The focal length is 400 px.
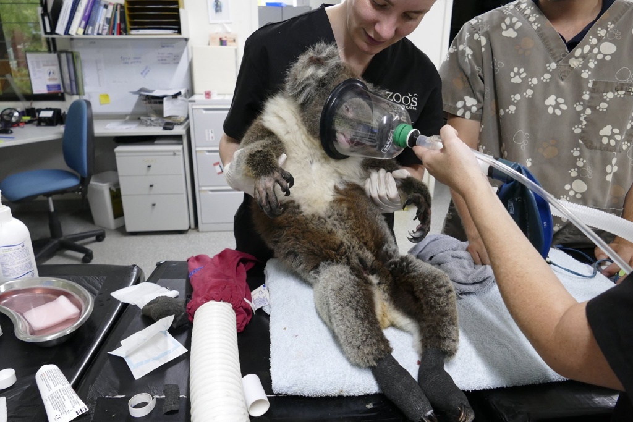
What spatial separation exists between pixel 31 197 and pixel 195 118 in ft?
5.03

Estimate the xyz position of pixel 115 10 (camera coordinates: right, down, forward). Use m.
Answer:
(-2.02, -2.01, 4.04)

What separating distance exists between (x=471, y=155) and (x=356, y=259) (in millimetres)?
507

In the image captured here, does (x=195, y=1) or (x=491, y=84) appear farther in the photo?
(x=195, y=1)

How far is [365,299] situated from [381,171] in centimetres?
49

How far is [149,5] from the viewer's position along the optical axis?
4.03m

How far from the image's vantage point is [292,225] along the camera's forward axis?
1.39 meters

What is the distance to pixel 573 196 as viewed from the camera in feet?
5.21

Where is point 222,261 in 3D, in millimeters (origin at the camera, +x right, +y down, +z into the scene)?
(-346, 185, 1491)

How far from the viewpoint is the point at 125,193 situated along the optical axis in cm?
407

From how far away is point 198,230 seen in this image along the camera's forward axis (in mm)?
4461

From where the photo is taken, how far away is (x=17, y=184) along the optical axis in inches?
135

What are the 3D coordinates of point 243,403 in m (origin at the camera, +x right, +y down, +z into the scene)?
(-0.16, 0.42, 0.89)

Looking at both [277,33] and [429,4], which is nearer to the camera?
[429,4]

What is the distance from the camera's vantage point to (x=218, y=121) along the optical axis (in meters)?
3.99

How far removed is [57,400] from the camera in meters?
0.94

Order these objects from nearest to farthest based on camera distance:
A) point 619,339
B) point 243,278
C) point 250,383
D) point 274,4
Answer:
point 619,339, point 250,383, point 243,278, point 274,4

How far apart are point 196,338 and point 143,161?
133 inches

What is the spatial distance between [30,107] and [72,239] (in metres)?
1.69

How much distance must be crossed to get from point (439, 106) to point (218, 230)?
337 cm

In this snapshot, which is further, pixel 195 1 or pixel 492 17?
pixel 195 1

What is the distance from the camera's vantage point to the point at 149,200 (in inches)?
163

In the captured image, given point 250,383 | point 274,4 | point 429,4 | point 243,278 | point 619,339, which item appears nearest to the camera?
point 619,339
